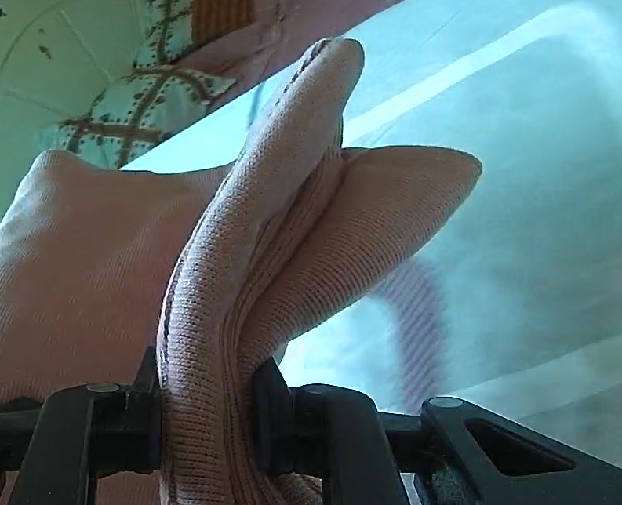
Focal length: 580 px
Input: What's the depth of the white headboard at (22, 72) in this frame?
a. 126 centimeters
b. 66 centimeters
Output: a
Input: How far is the quilt at (563, 150) from me, looking through this camera?
a. 29 centimeters
b. 19 centimeters
Output: a
Input: Taking pixel (383, 475) as the closer one, how much farther is pixel (365, 252)?
a. 3 centimeters
b. 5 centimeters
Output: b
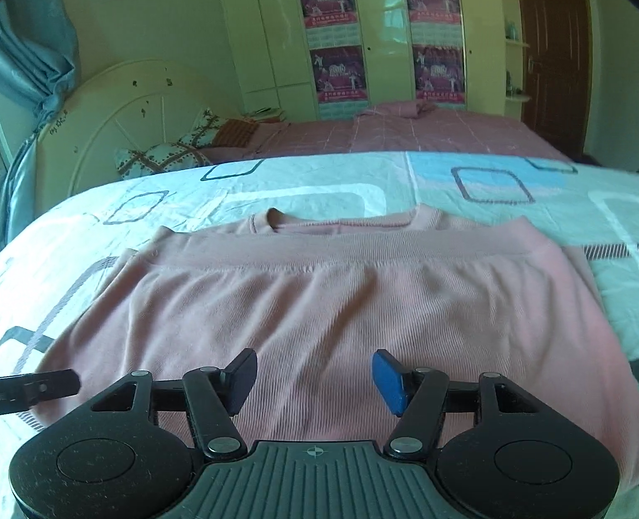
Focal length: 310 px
Input: What's the depth of pixel (161, 239) in this frame?
a. 157 centimeters
b. 73 centimeters
c. 16 centimeters
d. 34 centimeters
Output: d
Input: How far is pixel (456, 52) from me, looking through this camera?
a. 362 centimeters
b. 175 centimeters
Output: b
Input: Taking the light sheet at (482, 180) as the closer one, how much farther is the white headboard at (129, 118)?
a. 261 centimeters
b. 74 centimeters
c. 139 centimeters
d. 39 centimeters
Output: b
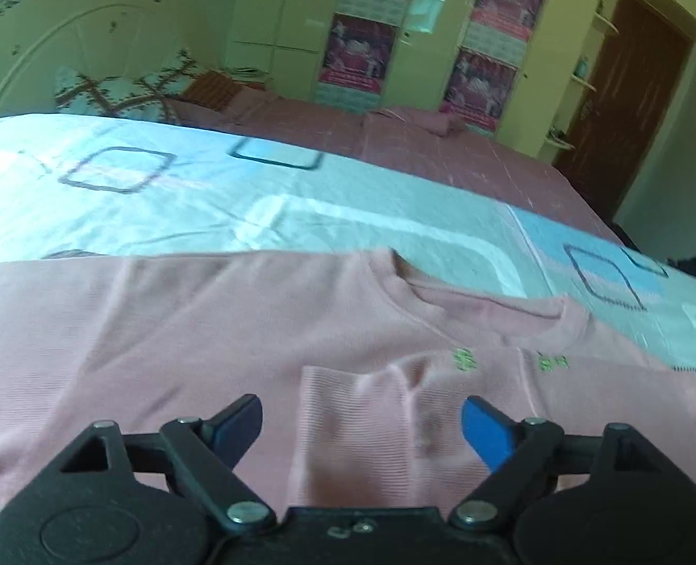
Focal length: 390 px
Input: What's the depth of the bedsheet at (321, 206) in this frame?
a. 20 centimeters
b. 114 centimeters
c. 64 centimeters
d. 36 centimeters
Output: d
Input: How far is the pink sweater at (165, 331) from me, looking through this camera?
a. 12 centimeters
b. 20 centimeters
Output: b
Input: Taking pixel (99, 383) as the closer one, how much farther is pixel (275, 73)?
a. 122 centimeters
b. 76 centimeters
c. 195 centimeters
d. 47 centimeters
Output: c
